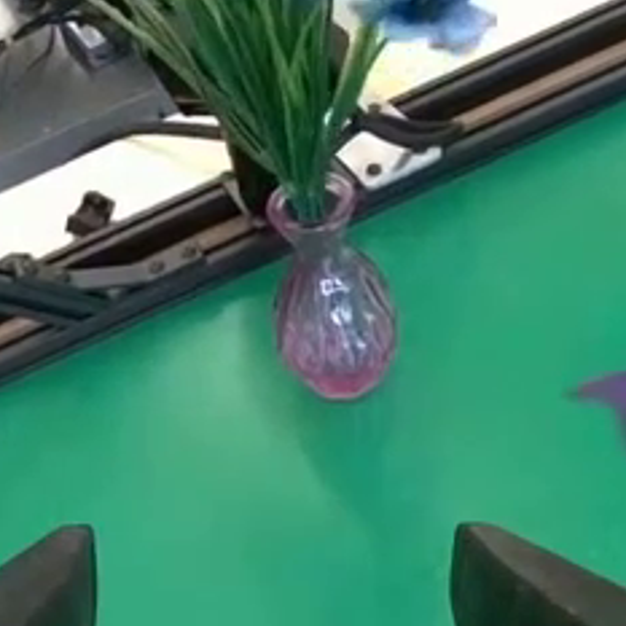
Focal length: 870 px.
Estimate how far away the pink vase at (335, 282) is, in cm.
38.9
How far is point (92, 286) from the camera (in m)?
0.49
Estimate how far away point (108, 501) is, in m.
0.44
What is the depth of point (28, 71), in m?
2.19
